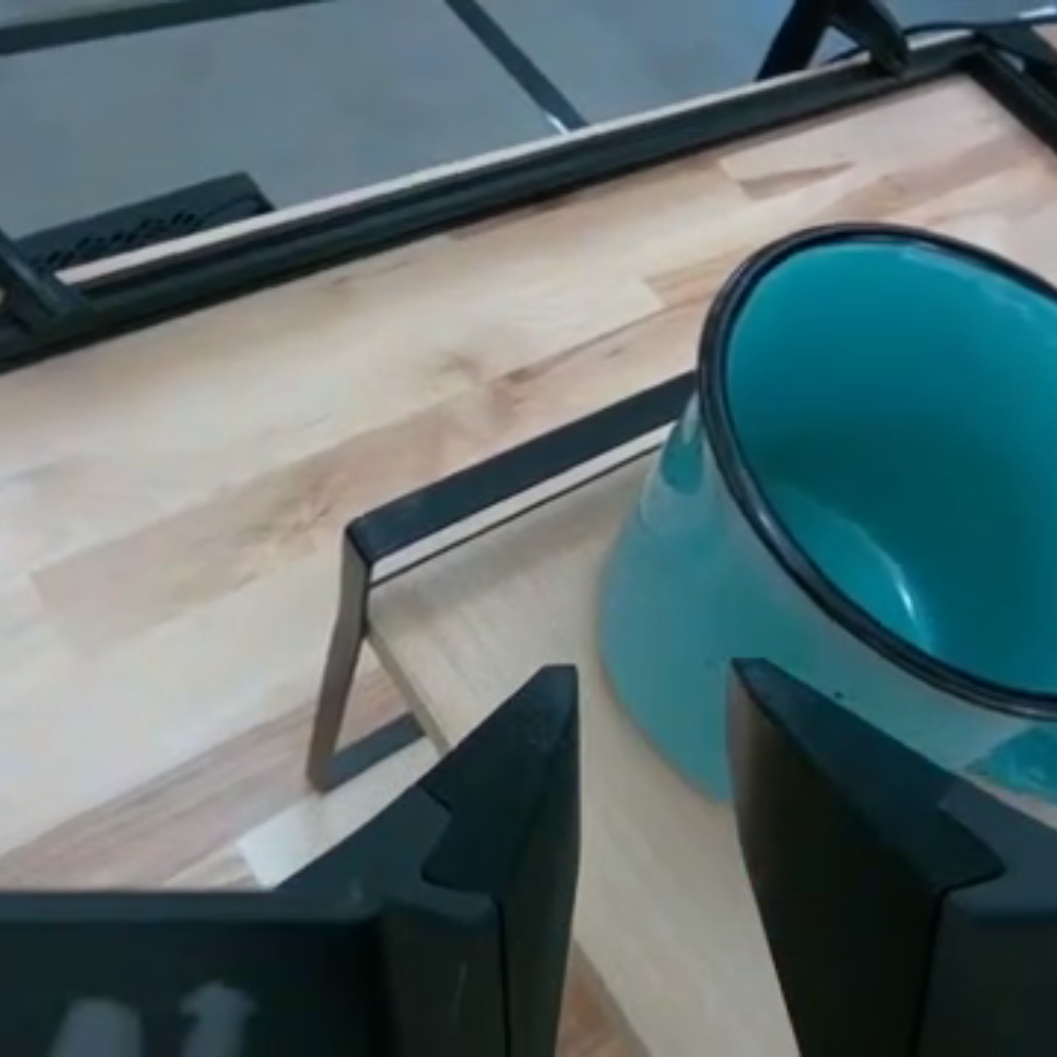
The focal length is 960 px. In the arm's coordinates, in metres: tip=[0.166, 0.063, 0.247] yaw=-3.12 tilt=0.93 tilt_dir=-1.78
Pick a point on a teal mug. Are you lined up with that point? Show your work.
Teal mug: at (935, 524)
Where the gripper would land if it went straight down: (369, 978)
Offset right in the image: about 0.100 m
Offset up in the image: about 0.080 m
Image right, in the arm's axes = (cos(yaw), sin(yaw)) = (cos(-3.12), sin(-3.12)) = (-1.000, -0.022)
Image up, in the arm's axes = (-sin(yaw), cos(yaw)) = (0.022, -1.000)
Move = offset right * image right + offset up * image up = 0.100 * (-1.000, -0.022) + 0.080 * (0.022, -1.000) = (-0.098, -0.082) m
Goal = tip + move = (0.166, 0.063) + (-0.098, -0.082) = (0.068, -0.019) m
Distance to move = sqrt((-0.098)^2 + (-0.082)^2) = 0.128 m
Lined up (within 0.02 m)? 0.128 >= 0.02, so no
